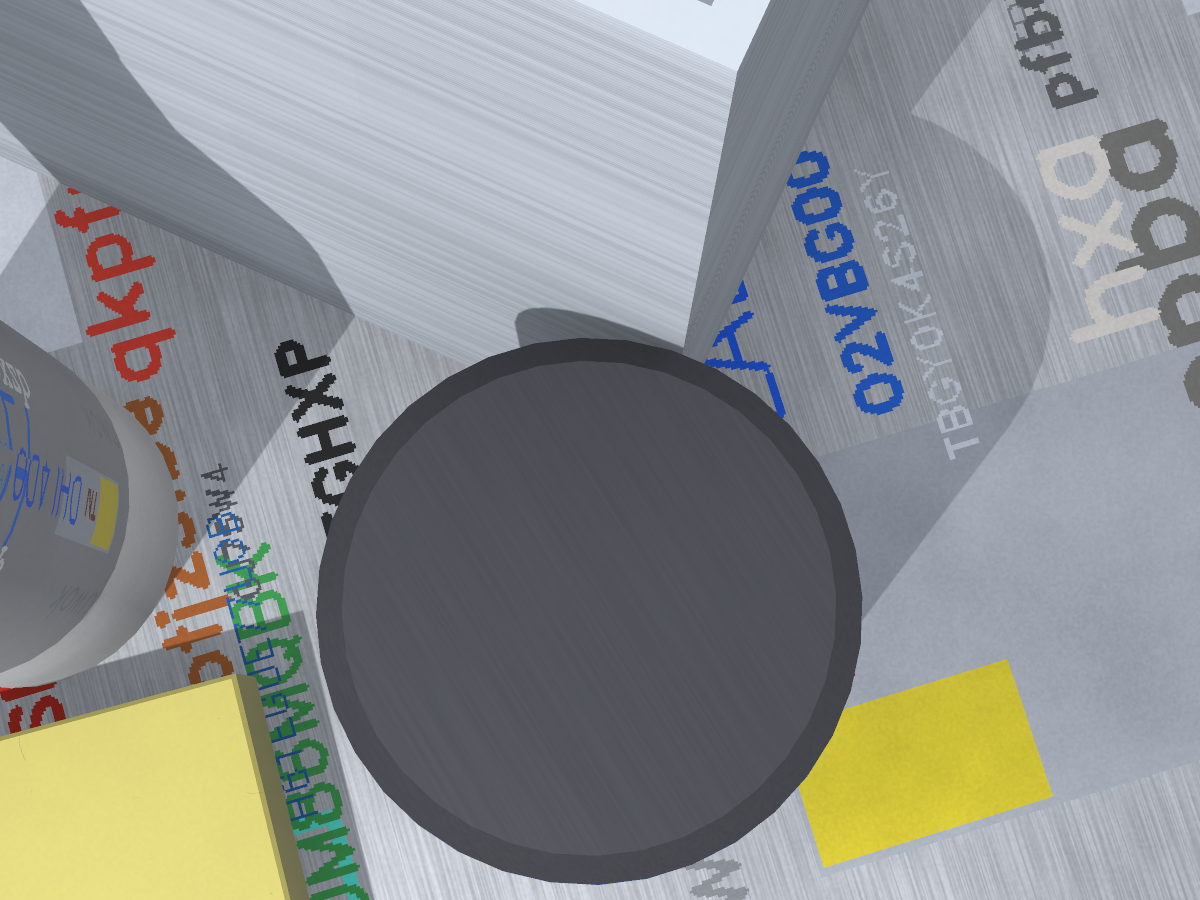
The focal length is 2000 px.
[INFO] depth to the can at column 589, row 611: 0.267 m.
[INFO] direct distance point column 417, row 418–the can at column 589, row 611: 0.035 m.
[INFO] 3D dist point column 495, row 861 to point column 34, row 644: 0.102 m.
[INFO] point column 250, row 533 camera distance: 0.379 m.
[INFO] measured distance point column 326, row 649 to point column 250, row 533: 0.114 m.
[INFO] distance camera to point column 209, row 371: 0.384 m.
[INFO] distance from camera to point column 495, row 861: 0.266 m.
